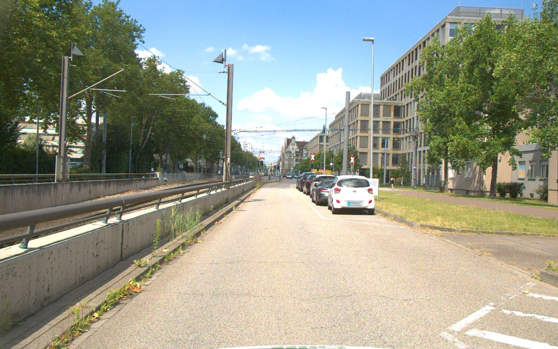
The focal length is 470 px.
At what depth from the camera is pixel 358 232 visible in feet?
42.0

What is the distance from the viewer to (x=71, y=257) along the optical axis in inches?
217

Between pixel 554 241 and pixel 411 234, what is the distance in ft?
11.5

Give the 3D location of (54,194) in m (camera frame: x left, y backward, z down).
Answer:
(11.11, -22.79, 1.07)

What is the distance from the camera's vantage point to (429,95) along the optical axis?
1795 inches

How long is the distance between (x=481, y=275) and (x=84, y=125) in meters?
50.7

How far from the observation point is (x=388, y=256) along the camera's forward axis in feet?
29.3

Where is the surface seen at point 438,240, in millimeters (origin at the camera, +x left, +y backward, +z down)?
(-3822, -11583, 1613)

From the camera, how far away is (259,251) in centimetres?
952

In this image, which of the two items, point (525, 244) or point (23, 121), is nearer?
point (525, 244)

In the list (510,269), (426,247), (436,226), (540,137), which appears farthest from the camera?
(540,137)

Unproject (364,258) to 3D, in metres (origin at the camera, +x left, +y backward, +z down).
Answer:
(-1.51, -8.77, 1.55)

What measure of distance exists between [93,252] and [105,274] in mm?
491

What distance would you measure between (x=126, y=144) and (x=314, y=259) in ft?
194

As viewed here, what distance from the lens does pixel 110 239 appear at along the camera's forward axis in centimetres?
684

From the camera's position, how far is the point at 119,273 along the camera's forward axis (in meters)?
6.62

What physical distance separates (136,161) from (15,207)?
2221 inches

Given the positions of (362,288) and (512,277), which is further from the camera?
(512,277)

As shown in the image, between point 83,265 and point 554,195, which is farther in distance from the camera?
point 554,195

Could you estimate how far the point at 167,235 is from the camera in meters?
9.64

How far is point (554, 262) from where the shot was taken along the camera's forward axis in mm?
7844

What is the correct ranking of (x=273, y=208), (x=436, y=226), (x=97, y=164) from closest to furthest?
(x=436, y=226) < (x=273, y=208) < (x=97, y=164)

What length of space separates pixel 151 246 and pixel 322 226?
20.9 ft
